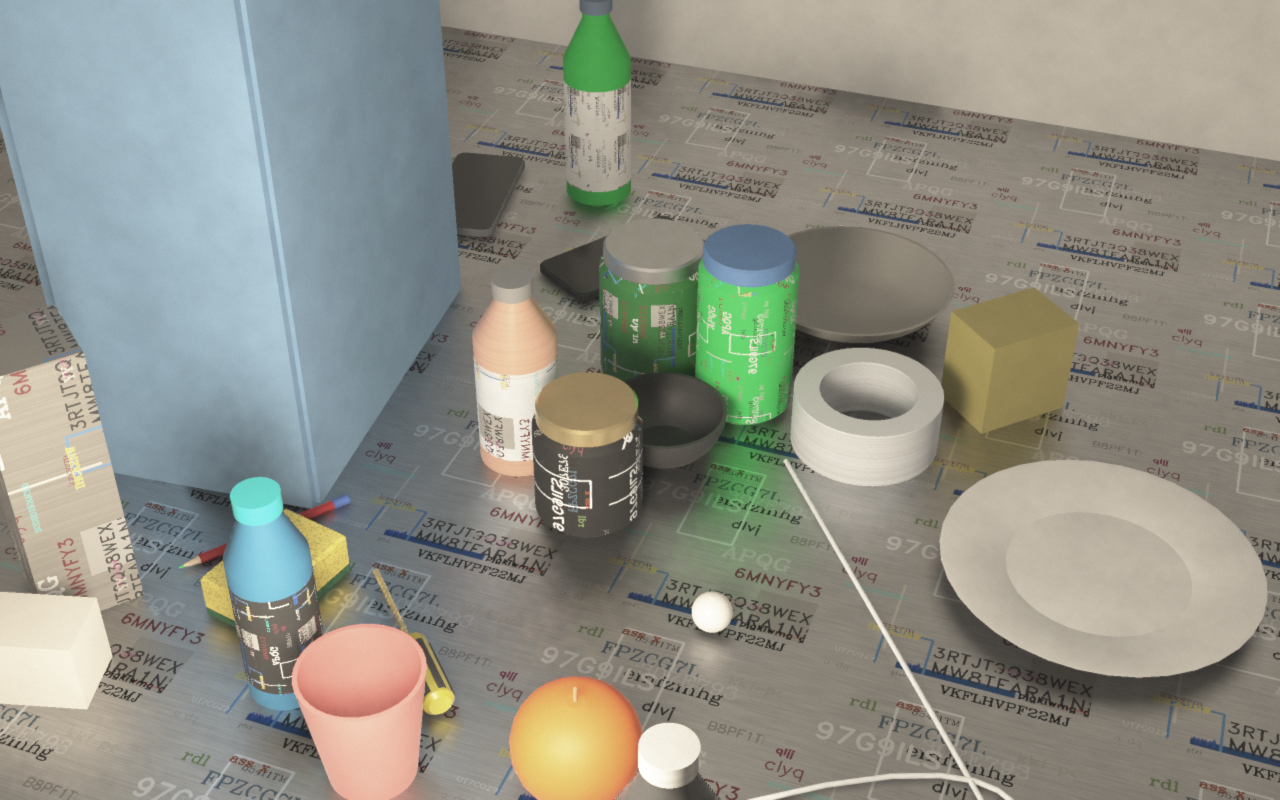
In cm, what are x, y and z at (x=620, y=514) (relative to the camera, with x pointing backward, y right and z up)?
(-118.9, -1.4, -8.3)

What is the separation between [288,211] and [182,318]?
0.397 feet

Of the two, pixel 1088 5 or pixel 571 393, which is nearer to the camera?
pixel 571 393

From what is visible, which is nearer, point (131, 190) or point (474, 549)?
point (131, 190)

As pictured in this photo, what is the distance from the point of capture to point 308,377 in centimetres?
117.0

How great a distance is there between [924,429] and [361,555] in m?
0.429

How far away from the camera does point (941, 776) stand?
1.017 meters

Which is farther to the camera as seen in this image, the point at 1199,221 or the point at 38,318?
the point at 1199,221

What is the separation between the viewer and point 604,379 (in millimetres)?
1187

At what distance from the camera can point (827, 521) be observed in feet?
3.982

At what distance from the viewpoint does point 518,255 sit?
151.3 centimetres

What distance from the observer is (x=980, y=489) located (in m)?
1.221

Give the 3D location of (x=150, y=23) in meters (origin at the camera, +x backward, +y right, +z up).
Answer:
(-1.008, -0.302, 0.232)

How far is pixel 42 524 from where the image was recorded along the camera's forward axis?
1.073 metres

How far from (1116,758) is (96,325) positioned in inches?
29.87

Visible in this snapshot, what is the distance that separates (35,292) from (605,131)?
0.538 meters

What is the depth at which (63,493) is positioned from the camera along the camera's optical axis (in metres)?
1.069
